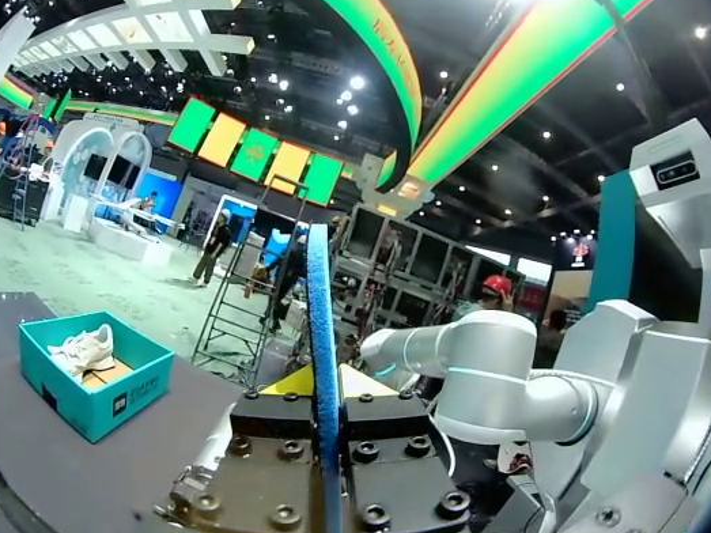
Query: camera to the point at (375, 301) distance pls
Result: About 2.38 m.
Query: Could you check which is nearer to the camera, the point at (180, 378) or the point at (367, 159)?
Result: That would be the point at (180, 378).
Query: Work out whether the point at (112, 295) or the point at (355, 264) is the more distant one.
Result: The point at (112, 295).
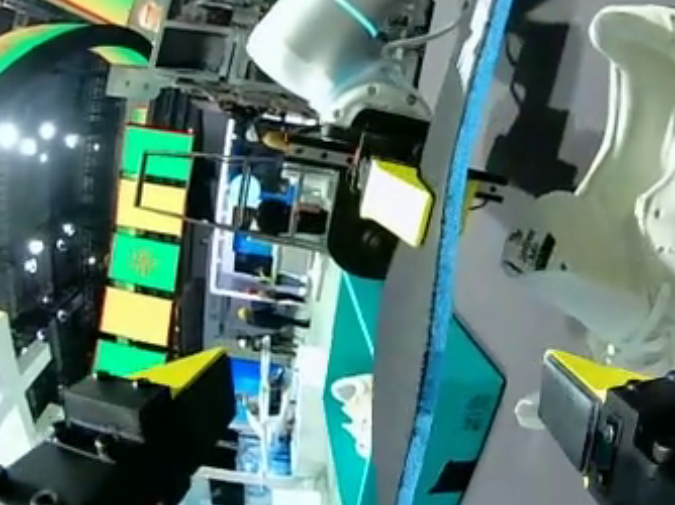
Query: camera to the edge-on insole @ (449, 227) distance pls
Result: About 0.13 m.
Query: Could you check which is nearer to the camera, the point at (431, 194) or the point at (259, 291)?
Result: That would be the point at (431, 194).
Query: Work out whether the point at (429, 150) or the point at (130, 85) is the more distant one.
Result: The point at (130, 85).
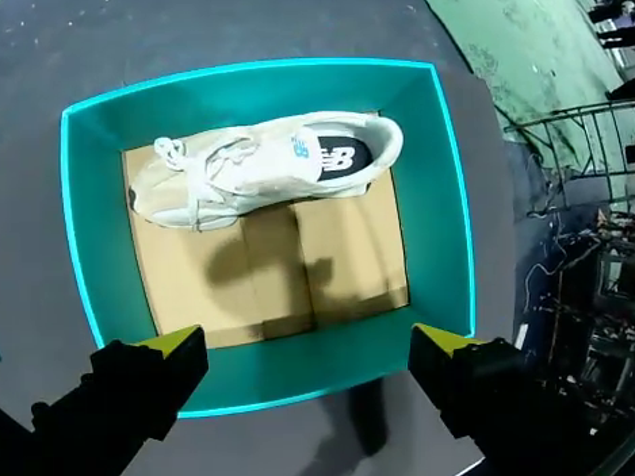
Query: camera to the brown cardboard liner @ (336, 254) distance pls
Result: About 0.37 m.
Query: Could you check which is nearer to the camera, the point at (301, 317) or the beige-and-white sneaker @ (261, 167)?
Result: That would be the beige-and-white sneaker @ (261, 167).
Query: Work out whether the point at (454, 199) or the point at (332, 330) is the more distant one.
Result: The point at (332, 330).
